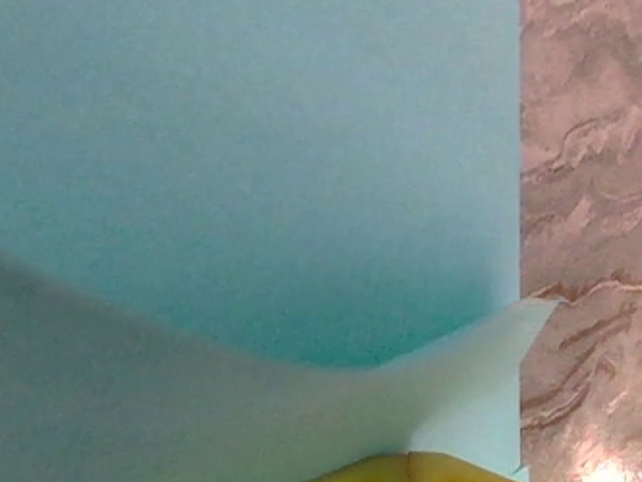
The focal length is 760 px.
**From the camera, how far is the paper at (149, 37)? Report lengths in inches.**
2.2 inches.

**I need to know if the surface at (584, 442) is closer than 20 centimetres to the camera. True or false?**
True.

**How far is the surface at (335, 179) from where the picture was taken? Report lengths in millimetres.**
72 millimetres.

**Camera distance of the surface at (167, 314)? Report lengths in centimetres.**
6.4 centimetres.

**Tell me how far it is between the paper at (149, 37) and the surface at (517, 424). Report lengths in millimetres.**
78 millimetres.

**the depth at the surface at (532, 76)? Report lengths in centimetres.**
8.7 centimetres.

